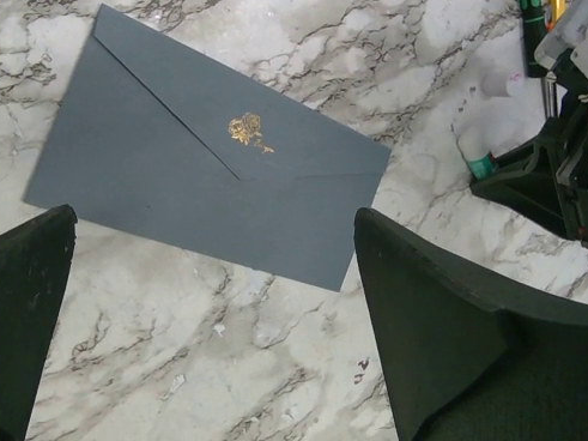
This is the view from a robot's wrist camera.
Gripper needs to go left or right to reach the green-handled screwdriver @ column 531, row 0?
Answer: right
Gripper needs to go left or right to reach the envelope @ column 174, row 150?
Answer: left
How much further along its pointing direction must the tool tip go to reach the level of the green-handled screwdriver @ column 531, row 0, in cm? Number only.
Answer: 25.7
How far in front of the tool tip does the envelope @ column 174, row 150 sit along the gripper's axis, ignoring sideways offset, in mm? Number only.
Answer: 96
